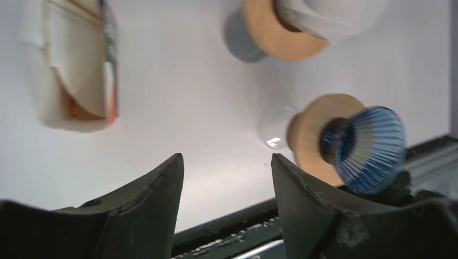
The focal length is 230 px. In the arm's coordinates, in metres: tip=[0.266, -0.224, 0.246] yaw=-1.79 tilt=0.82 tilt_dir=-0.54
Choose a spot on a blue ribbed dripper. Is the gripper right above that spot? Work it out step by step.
Blue ribbed dripper: at (363, 140)
Going straight down, the gripper lands at: (181, 126)
Error right in the image: about 0.208 m
Error up in the image: about -0.011 m
Image right, in the arm's axes = (cos(yaw), sin(yaw)) = (cos(-1.79), sin(-1.79)) = (-0.217, -0.976)
Image up, in the arm's axes = (-sin(yaw), cos(yaw)) = (0.976, -0.217)
Move = error right * image right + error up * image up = 0.208 * (-0.217, -0.976) + (-0.011) * (0.976, -0.217) = (-0.056, -0.201) m
Goal = tip + move = (0.266, -0.224) + (-0.056, -0.201) = (0.210, -0.425) m
Distance to move = sqrt((-0.056)^2 + (-0.201)^2) = 0.209 m
Lined up (within 0.02 m)? 0.209 >= 0.02, so no
